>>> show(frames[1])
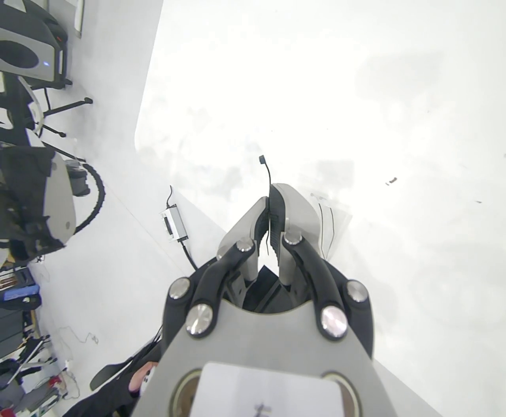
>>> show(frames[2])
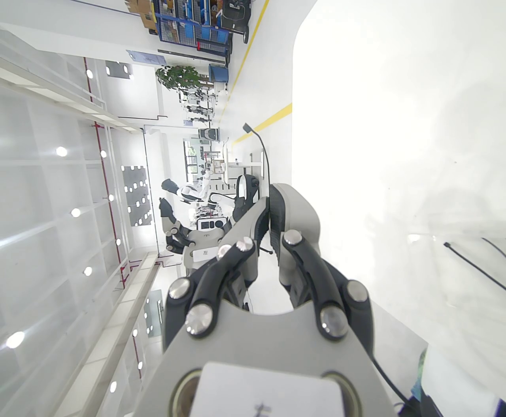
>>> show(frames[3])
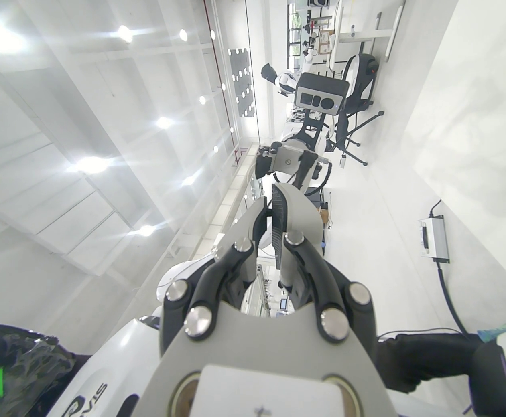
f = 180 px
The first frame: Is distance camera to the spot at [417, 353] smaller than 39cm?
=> Yes.
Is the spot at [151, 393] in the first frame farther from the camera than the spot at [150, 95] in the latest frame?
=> No.
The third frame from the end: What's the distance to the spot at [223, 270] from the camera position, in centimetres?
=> 7.3cm.
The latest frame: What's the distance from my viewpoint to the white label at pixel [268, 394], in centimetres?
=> 4.7cm.
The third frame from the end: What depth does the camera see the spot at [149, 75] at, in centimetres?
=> 35.9cm.
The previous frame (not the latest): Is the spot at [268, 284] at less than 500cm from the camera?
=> Yes.
